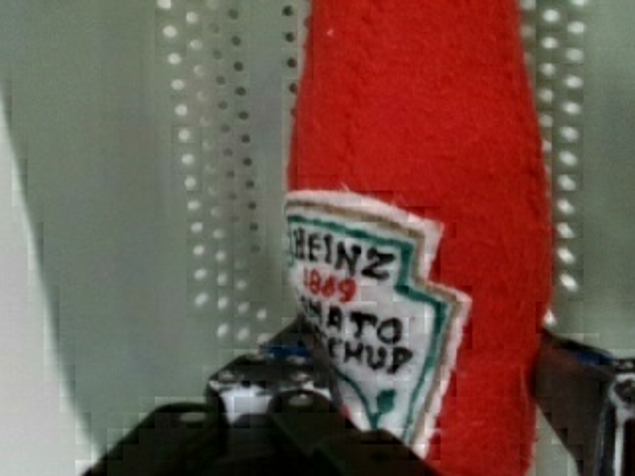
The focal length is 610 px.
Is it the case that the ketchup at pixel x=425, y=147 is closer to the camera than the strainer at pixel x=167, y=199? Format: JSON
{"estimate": true}
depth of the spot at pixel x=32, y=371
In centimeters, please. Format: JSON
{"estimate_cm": 18}
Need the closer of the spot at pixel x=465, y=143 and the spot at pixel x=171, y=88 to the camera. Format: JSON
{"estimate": "spot at pixel x=465, y=143"}
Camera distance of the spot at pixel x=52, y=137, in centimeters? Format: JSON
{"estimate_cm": 18}
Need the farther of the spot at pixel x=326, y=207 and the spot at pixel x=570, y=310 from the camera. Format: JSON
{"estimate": "spot at pixel x=570, y=310"}
